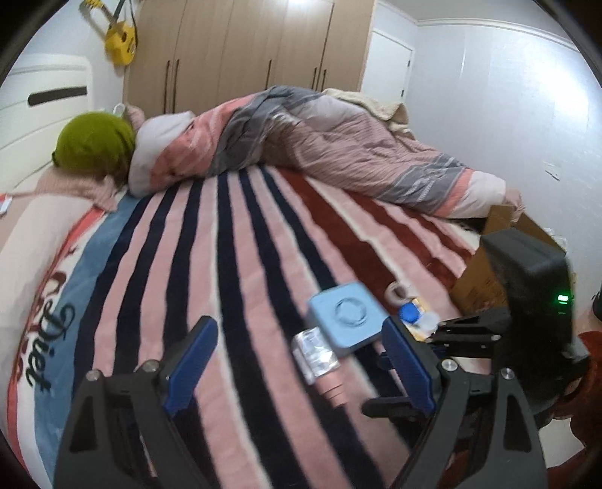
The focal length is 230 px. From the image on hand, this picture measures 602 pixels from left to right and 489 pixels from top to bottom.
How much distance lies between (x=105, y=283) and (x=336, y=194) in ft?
1.936

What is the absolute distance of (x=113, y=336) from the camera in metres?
0.195

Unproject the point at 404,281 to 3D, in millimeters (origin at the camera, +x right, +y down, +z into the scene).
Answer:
(174, 44, 353)

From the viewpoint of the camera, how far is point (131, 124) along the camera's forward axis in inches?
17.42

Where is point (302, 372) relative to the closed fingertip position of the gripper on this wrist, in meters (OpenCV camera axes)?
(0.003, 0.090, 0.092)

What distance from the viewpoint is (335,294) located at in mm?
280

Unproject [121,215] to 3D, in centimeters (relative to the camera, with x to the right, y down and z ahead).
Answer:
(-39.4, -8.6, 39.4)

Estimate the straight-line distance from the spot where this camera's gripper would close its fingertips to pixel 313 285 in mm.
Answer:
197

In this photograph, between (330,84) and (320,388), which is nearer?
(320,388)

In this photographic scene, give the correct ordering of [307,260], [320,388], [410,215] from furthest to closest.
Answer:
1. [410,215]
2. [307,260]
3. [320,388]

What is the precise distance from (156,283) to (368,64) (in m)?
3.103

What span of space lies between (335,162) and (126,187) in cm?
62.8

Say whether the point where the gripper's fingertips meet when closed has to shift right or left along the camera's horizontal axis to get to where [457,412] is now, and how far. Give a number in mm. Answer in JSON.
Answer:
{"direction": "right", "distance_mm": 49}

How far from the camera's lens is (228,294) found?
0.291 meters

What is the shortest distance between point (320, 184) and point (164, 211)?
451 mm

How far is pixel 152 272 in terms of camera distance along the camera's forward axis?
0.292 meters

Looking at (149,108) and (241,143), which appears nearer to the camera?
(241,143)

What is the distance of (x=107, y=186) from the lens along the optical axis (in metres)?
0.409

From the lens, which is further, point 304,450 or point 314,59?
point 314,59

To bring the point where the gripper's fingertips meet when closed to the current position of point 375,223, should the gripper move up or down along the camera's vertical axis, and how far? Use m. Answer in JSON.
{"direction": "up", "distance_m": 0.107}

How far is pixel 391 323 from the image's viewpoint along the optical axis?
0.352 ft

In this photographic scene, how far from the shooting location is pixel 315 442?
6.36 inches

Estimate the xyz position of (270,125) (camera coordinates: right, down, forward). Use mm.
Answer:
(-90, -398, 627)

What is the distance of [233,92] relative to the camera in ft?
4.964

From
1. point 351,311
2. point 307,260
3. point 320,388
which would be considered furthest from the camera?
point 307,260

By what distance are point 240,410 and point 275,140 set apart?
77.1 cm

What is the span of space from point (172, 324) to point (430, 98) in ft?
10.490
